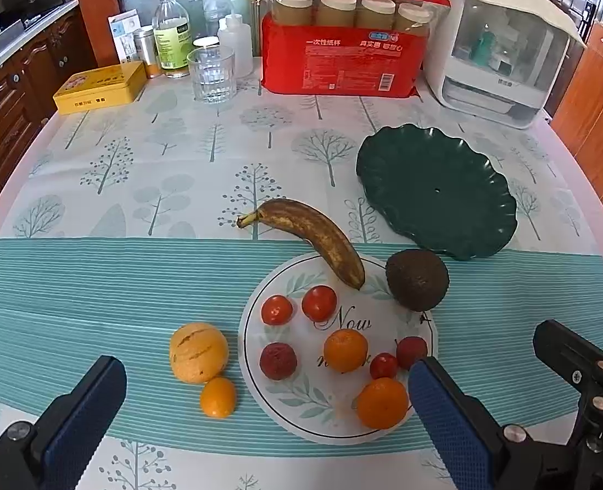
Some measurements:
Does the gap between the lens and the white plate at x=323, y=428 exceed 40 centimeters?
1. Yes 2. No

2.

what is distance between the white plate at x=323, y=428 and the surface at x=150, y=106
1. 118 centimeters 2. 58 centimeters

2.

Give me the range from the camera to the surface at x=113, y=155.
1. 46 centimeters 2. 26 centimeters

1.

